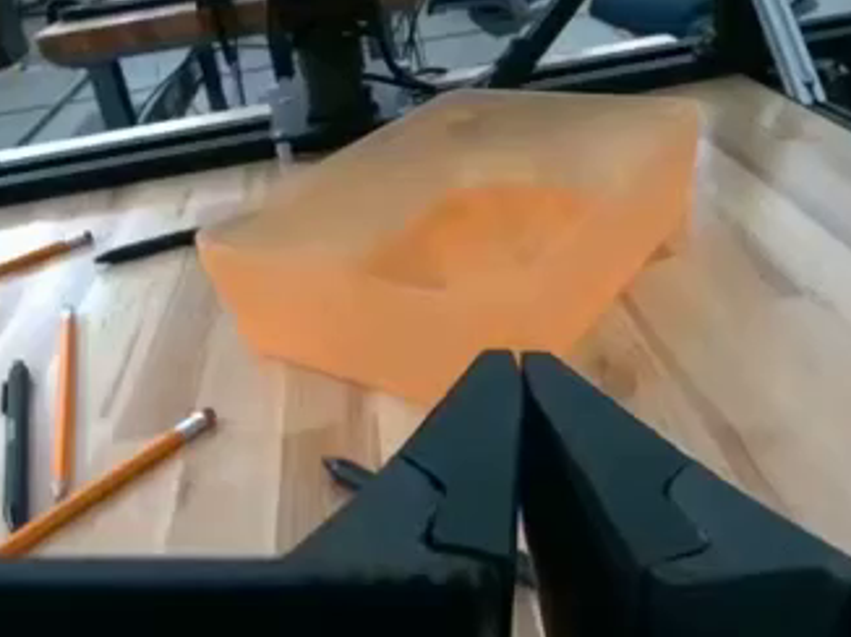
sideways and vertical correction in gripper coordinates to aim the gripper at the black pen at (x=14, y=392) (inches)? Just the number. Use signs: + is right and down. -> [-9.5, 6.6]
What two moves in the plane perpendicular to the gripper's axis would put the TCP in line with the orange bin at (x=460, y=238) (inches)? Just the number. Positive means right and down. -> [-0.2, 4.9]
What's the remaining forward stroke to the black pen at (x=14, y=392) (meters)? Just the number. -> 0.292
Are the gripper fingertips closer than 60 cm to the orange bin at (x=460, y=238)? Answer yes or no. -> Yes
